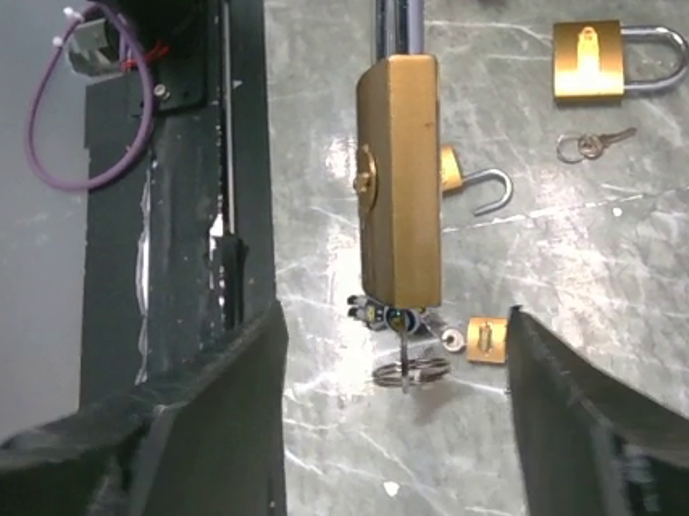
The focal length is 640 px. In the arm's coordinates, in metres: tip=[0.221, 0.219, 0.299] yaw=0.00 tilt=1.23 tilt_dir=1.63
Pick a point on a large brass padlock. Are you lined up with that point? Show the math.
Large brass padlock: pixel (399, 181)
Where the gripper would land if lowered straight down: (392, 328)
Offset right in the image ≈ 0.010 m
Offset up in the image ≈ 0.016 m
Image right, in the arm's axes = (cos(yaw), sin(yaw)) = (cos(0.00), sin(0.00)) = (1.000, 0.000)
Image up, in the arm's axes = (-sin(yaw), cos(yaw)) = (0.000, 1.000)
Move = offset right · image right + offset up · image up = 0.010 · (1.000, 0.000) + 0.016 · (0.000, 1.000) = (0.010, 0.016) m
New position = tip + move = (0.221, 0.219) + (0.010, 0.016) = (0.231, 0.235) m
Distance to move = √(0.010² + 0.016²) = 0.019 m
Lined up (within 0.02 m)? 0.019 < 0.02, so yes
